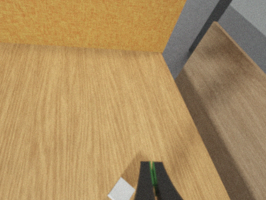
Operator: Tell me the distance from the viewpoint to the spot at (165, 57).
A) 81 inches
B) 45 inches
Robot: A) 81 inches
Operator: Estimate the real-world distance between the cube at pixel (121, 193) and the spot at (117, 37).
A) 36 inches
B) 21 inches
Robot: B) 21 inches
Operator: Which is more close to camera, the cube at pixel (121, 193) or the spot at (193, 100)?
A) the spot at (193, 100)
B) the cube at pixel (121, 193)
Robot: B) the cube at pixel (121, 193)
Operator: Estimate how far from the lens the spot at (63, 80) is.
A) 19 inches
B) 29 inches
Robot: A) 19 inches
